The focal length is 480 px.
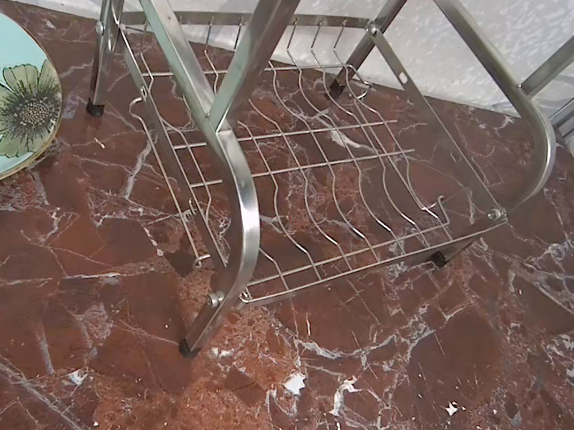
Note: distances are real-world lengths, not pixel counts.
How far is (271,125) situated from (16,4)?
0.282 metres

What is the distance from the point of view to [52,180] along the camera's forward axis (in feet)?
1.224

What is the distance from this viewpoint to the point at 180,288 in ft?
1.245

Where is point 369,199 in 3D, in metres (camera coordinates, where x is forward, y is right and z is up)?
(0.557, 0.083, 0.012)

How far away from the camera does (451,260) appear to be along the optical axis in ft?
1.858

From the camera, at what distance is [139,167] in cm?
42.5

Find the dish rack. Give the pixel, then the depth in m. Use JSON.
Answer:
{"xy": [307, 167], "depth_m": 0.534}

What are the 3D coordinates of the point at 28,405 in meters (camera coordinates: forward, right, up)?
(0.274, -0.166, -0.115)

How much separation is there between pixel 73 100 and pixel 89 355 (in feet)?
0.762

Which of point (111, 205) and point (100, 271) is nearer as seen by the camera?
point (100, 271)

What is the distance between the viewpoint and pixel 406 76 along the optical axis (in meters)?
0.551

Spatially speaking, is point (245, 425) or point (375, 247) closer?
point (245, 425)

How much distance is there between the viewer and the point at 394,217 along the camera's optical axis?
56.1 centimetres

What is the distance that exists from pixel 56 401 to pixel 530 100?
442mm

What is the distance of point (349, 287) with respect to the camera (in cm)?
47.2

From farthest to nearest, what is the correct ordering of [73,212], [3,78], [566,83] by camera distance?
[566,83] > [3,78] > [73,212]

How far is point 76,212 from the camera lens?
0.369m

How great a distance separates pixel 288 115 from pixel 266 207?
0.133m
